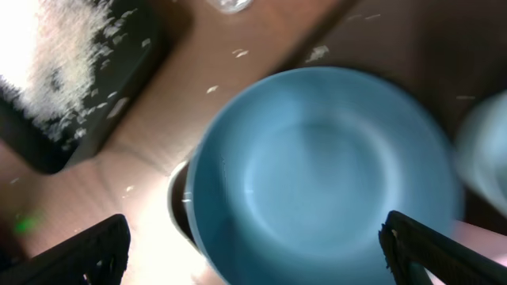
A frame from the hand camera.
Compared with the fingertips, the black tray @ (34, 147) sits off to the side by 8.8 in left.
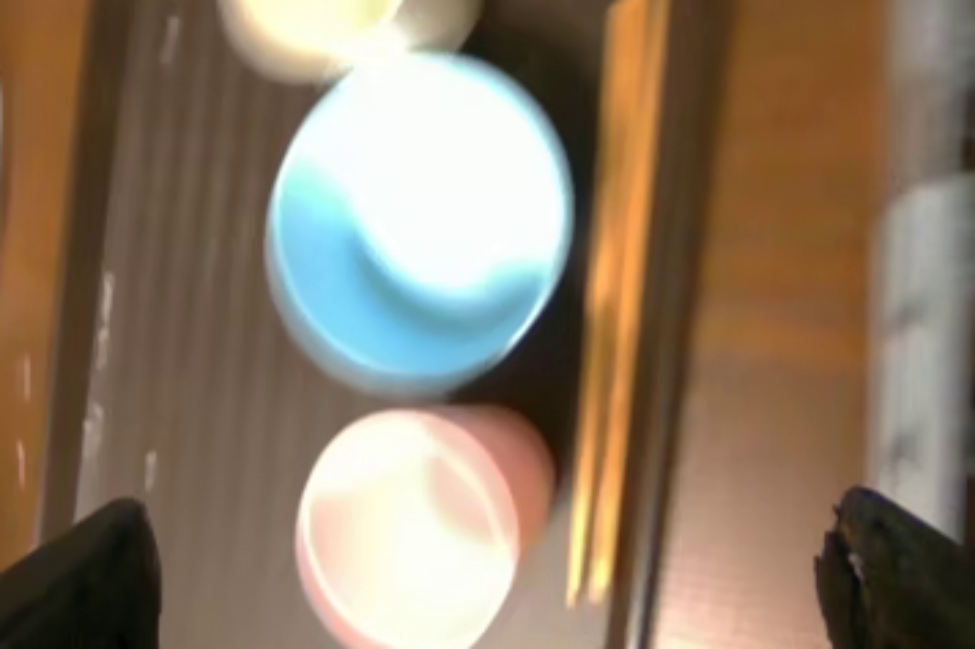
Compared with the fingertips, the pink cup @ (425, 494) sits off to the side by 0.8 in left.
